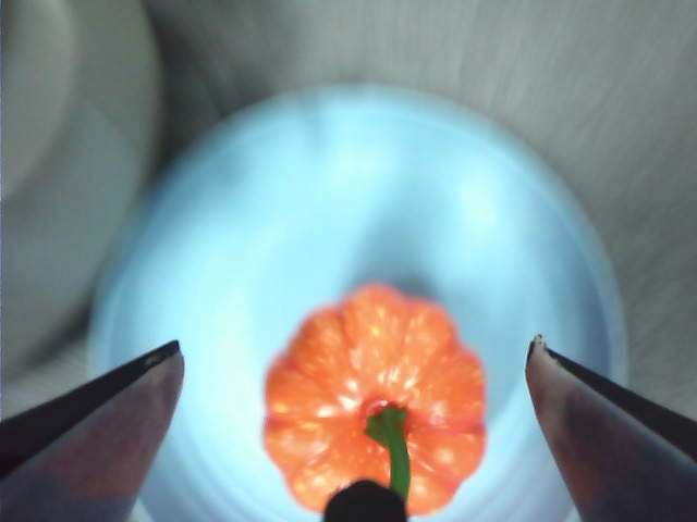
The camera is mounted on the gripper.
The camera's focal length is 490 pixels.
Please state the horizontal and vertical adjustment that aligns the gripper's axis with the pale blue plate at (326,196). Answer in a sentence.

You'd go 1.4 centimetres to the left and 1.9 centimetres up.

What's the left-right and up-down distance between where the gripper is pointing and the pumpkin at (374,398)? Reply in plain English.

0.5 centimetres to the right and 2.4 centimetres down in the gripper frame.

